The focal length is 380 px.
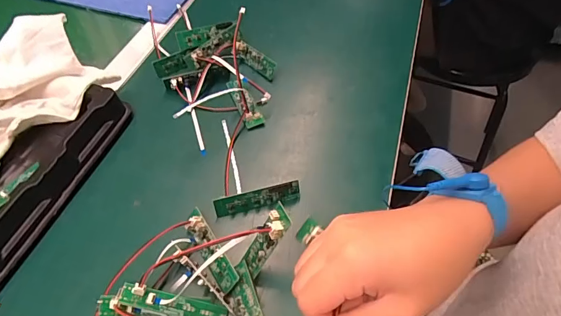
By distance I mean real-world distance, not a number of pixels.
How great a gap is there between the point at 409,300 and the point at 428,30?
805 mm

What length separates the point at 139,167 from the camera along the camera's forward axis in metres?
0.406

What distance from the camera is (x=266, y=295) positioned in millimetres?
329

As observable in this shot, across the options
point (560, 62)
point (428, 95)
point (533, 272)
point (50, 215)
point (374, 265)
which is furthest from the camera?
point (560, 62)

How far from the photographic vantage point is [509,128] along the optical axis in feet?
5.519

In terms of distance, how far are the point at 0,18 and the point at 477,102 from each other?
4.264ft

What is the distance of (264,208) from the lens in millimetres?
379

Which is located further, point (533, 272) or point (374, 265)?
point (533, 272)

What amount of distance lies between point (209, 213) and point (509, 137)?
1.698 metres

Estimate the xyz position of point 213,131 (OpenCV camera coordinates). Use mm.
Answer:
(-76, -30, 439)

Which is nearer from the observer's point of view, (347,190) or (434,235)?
(434,235)

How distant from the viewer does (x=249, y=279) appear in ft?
1.051

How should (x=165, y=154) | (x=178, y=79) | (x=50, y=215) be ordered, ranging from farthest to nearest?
(x=178, y=79) → (x=165, y=154) → (x=50, y=215)

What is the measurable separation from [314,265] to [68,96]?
361 millimetres

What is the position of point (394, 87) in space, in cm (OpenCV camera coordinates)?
(14.0, -8.7, 47.4)

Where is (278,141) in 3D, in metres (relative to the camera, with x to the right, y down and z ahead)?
(-0.002, -0.018, 0.430)

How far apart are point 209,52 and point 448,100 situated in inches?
40.09

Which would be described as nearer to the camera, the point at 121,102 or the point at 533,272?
the point at 533,272

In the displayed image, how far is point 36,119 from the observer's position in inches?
16.30

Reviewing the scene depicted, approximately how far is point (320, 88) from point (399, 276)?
31.7 cm

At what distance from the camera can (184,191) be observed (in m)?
0.391

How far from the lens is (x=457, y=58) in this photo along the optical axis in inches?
33.78

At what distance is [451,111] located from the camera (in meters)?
1.301
